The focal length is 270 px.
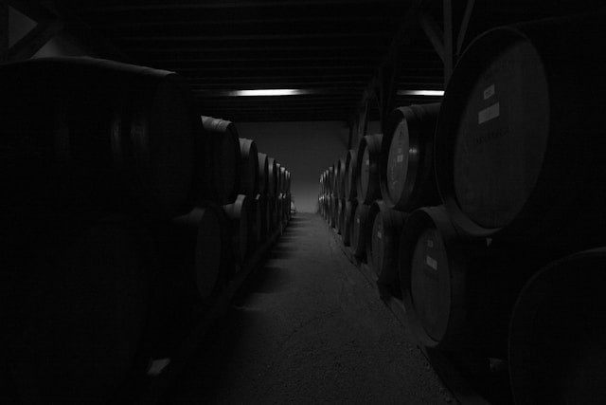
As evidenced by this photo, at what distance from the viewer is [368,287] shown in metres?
2.99

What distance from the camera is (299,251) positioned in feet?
16.0

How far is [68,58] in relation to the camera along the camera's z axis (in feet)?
3.92

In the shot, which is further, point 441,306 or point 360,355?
point 360,355

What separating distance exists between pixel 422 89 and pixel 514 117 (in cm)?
857

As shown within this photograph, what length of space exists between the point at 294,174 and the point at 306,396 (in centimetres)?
1208

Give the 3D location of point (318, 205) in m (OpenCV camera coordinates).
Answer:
(0.73, 0.13, 12.79)

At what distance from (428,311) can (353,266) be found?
7.66 ft

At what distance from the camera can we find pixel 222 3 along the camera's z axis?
12.4 feet

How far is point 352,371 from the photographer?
5.27 ft

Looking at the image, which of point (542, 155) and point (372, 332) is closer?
point (542, 155)

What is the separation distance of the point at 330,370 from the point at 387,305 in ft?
3.10

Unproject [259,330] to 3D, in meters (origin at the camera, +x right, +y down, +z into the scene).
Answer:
(-0.33, 0.98, 2.11)

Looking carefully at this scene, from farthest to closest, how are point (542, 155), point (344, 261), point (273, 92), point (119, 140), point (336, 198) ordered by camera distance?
point (273, 92)
point (336, 198)
point (344, 261)
point (119, 140)
point (542, 155)

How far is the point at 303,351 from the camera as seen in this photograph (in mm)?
1823

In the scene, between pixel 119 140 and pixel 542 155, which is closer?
pixel 542 155

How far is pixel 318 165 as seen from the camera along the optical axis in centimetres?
1324

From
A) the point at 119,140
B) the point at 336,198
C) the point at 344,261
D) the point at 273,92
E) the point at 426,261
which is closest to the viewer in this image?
the point at 119,140

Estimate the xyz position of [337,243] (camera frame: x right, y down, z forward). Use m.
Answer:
(0.68, 0.80, 5.43)

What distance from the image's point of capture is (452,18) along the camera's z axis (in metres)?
1.79

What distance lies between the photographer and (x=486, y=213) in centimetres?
108

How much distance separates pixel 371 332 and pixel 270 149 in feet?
39.1

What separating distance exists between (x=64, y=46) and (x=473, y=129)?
6.35 metres
